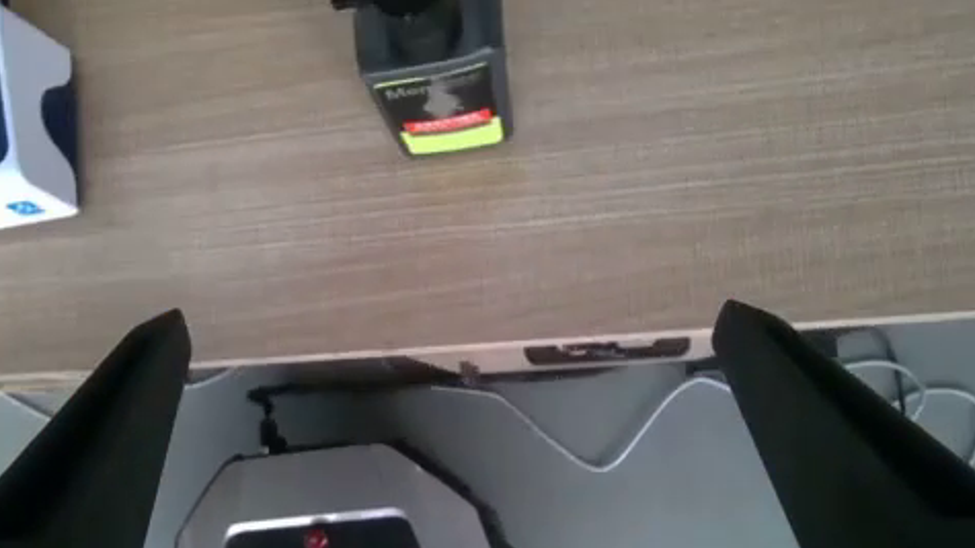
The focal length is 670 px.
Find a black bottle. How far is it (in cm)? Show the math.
Pixel: (436, 68)
Edges: (362, 77), (506, 65)
Size in pixels = √((506 - 362)² + (77 - 65)²) = 144 px
Physical size ≈ 6.5 cm
Distance from the camera = focal length · physical size / size in pixels = 670 · 6.5 / 144 = 30.2 cm
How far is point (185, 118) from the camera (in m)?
0.419
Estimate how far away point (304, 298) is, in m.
0.396
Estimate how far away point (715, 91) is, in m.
0.367
